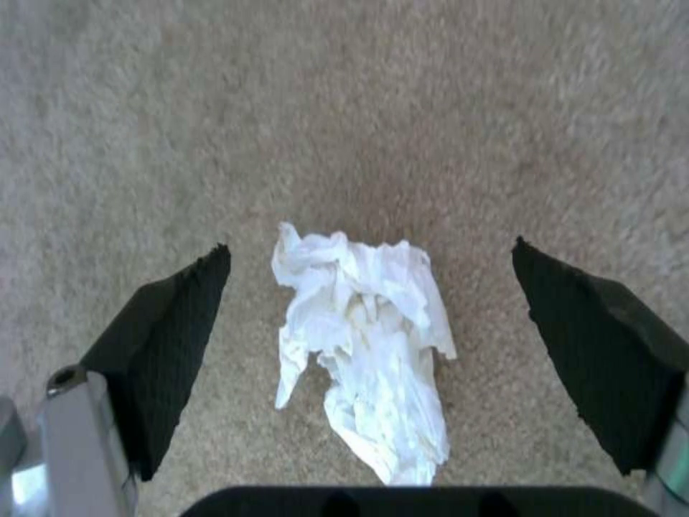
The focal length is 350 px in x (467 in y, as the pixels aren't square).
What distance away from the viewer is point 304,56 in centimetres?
15.5

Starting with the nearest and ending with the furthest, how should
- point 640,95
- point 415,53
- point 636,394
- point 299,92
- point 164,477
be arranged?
1. point 636,394
2. point 640,95
3. point 415,53
4. point 299,92
5. point 164,477

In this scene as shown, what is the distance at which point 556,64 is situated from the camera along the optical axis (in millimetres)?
114

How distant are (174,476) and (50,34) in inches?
8.79

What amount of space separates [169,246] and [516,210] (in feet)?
0.59

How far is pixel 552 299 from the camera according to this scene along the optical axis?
10.0 cm

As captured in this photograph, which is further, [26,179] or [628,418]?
[26,179]

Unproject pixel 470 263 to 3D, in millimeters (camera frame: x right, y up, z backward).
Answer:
(48, -2, -133)

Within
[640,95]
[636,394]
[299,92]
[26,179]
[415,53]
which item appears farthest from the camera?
[26,179]

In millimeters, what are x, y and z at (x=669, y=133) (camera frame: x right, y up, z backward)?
(97, 28, -104)

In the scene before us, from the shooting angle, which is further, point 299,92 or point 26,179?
point 26,179

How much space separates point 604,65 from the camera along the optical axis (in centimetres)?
10.9

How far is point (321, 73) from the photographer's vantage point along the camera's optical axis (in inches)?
6.01

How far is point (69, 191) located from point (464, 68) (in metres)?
0.25

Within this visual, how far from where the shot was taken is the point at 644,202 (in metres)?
0.11

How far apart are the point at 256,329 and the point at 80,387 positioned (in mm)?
113

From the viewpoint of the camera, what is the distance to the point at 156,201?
201 mm

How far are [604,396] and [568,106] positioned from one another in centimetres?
7.1

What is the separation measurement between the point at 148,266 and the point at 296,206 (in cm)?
10.5

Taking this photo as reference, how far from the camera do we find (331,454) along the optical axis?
160 millimetres

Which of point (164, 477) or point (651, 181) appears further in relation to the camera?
point (164, 477)

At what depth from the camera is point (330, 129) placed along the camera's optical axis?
15.4 cm

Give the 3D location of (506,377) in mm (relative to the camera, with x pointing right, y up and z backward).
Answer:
(61, -34, -131)
